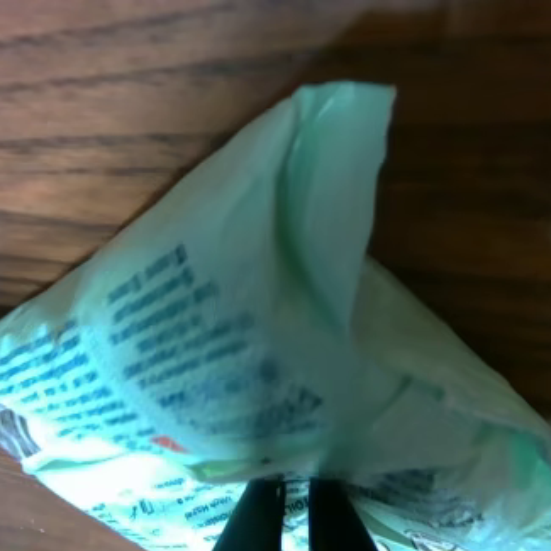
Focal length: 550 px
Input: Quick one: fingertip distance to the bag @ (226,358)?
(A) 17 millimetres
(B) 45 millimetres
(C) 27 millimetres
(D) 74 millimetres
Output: (B)
